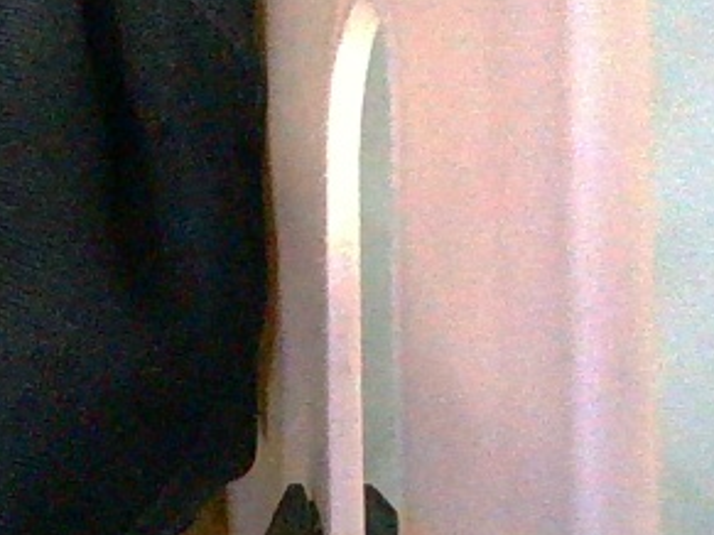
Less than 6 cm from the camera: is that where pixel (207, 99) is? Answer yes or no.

No

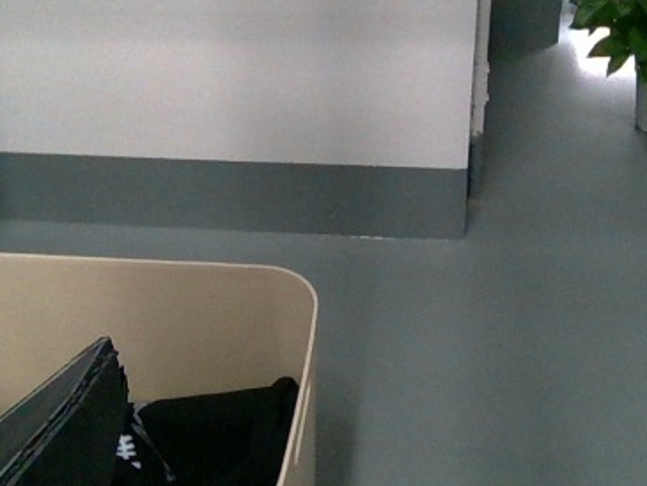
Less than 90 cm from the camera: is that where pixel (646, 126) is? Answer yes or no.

No

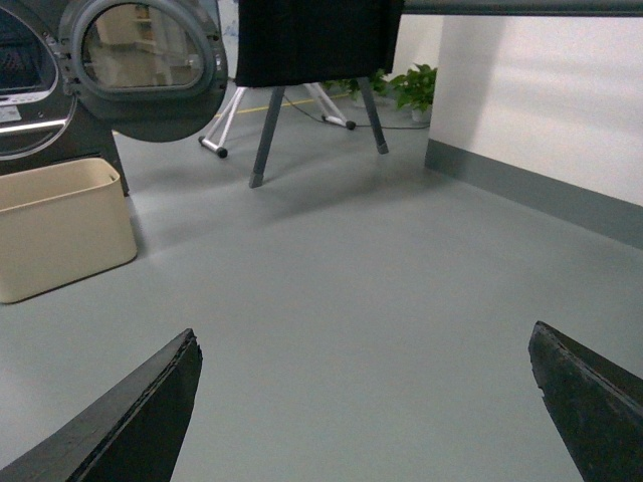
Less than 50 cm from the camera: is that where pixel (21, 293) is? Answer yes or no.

No

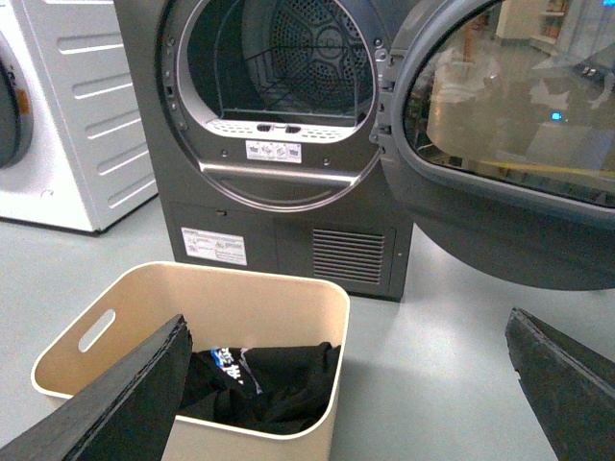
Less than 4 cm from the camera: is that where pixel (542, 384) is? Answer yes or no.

No

